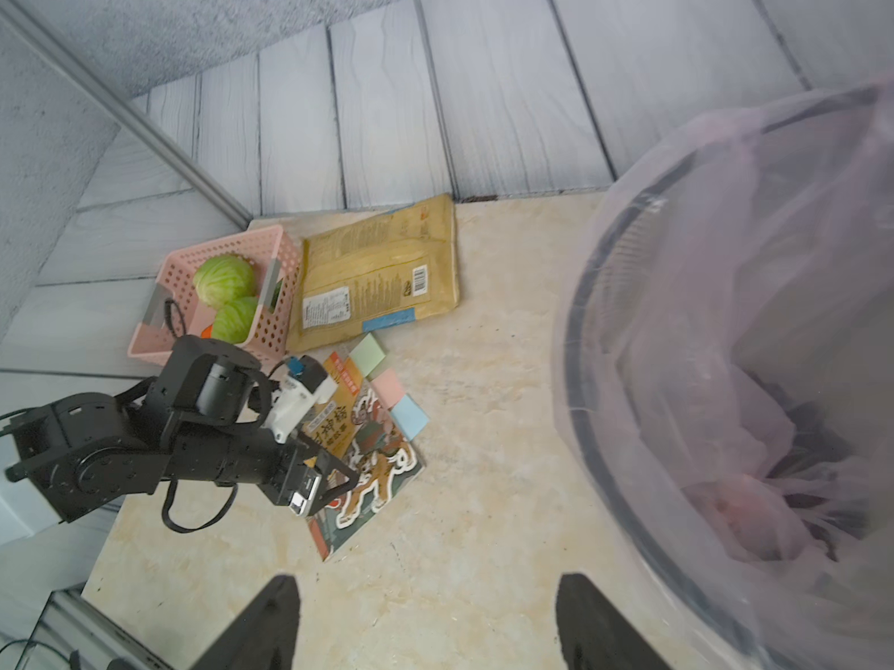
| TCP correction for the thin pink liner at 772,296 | Right: 21 cm / up: 1 cm |
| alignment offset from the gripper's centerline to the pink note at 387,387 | Left: 6 cm / down: 18 cm |
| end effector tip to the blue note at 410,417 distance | 40 cm |
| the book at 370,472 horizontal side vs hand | Left |
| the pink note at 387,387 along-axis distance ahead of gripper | 39 cm |
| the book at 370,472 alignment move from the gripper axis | Left: 7 cm / down: 25 cm |
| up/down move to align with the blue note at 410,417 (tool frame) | Down: 20 cm |
